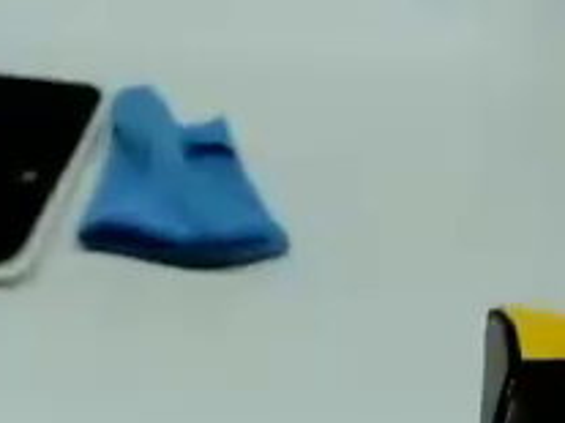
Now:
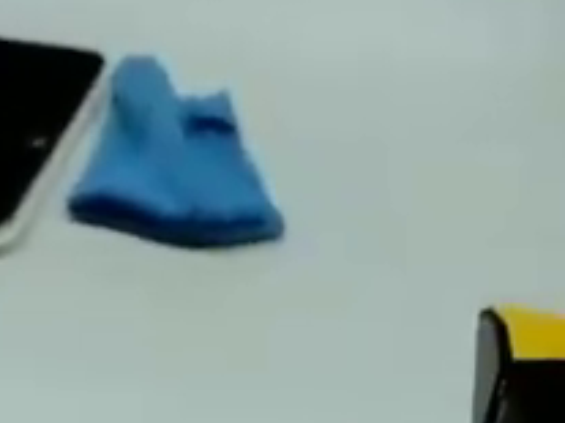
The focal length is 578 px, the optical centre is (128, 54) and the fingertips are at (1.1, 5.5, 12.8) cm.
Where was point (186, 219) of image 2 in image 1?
[196, 242]
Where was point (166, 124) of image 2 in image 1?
[168, 151]
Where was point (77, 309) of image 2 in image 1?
[93, 334]
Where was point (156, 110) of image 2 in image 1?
[158, 139]
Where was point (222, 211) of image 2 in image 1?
[227, 232]
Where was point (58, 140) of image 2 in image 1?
[62, 172]
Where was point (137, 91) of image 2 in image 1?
[137, 121]
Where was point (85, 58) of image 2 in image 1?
[82, 91]
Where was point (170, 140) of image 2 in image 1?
[173, 167]
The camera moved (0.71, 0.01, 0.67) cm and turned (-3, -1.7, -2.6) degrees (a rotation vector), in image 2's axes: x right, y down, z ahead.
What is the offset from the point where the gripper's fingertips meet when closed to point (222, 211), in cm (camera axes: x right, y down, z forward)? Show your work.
Match in image 1: (227, 232)
Lens distortion: small
Without the rotation = (227, 232) rotated by (3, 1.7, 2.6) degrees = (236, 205)
Parallax in x = 236 - 222 = 14 px
Pixels from centre = 236 - 128 = 108 px
Depth = (focal length · move right - pixels from centre · move ahead) / parallax = (578 · 0.71 - 108 · 0.67) / 14 = (410.38 - 72.36) / 14 = 338.02 / 14 = 24.1 cm
Right of the camera ≈ 4.0 cm
Down from the camera ≈ 6.8 cm
Offset = (right, down, depth) - fingertips = (4.0, 6.8, 24.1) - (1.1, 5.5, 12.8) = (2.9, 1.3, 11.3) cm
If I closed now, would that point be between the fingertips? no
